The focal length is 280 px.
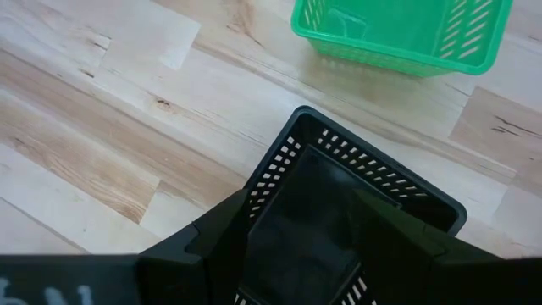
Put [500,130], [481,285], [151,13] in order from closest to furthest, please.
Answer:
1. [481,285]
2. [500,130]
3. [151,13]

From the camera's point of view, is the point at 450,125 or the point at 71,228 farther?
the point at 71,228

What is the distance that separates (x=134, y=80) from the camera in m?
0.239

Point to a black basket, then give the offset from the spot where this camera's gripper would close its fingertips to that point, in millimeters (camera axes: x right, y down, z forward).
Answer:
(339, 199), offset (39, 15, 101)

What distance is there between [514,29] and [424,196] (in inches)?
5.89

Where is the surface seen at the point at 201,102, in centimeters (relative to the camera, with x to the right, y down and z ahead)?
(-6.0, -4.3, 22.9)

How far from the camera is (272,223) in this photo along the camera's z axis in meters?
0.216

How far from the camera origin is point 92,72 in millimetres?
245

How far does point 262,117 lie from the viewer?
8.74 inches

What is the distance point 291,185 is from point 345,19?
137 mm

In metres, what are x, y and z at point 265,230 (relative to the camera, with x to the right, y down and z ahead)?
(-0.007, 0.059, 0.217)

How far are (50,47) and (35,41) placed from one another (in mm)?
18

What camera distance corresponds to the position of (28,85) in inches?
9.99

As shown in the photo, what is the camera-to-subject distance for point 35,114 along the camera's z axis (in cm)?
25.1

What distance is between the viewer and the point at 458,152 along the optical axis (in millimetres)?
201

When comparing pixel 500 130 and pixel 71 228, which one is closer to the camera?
pixel 500 130

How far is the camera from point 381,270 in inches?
3.10

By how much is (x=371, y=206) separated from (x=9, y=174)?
12.69 inches
